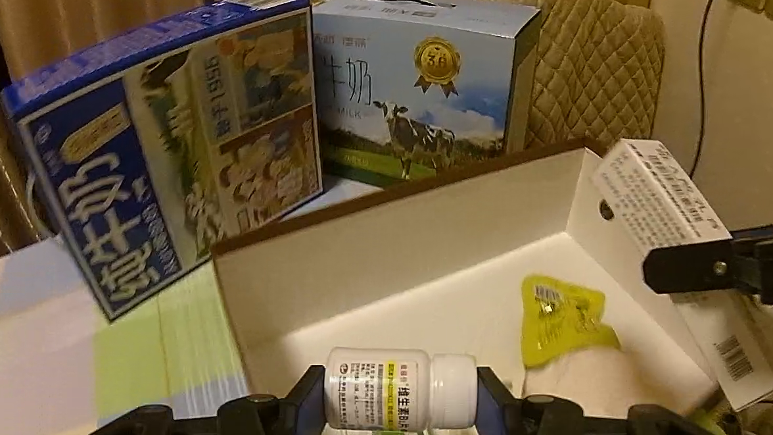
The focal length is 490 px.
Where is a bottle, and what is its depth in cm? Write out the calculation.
Position in the image: (375, 387)
Opposite edges: (399, 430), (402, 349)
Apparent size = √((402 - 399)² + (430 - 349)²) = 81 px
True size ≈ 2.4 cm
Distance from the camera = focal length · true size / apparent size = 490 · 2.4 / 81 = 14.5 cm
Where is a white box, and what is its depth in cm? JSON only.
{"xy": [744, 340], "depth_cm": 16.7}
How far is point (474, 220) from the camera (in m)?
0.419
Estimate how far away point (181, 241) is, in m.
0.427
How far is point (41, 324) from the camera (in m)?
0.396
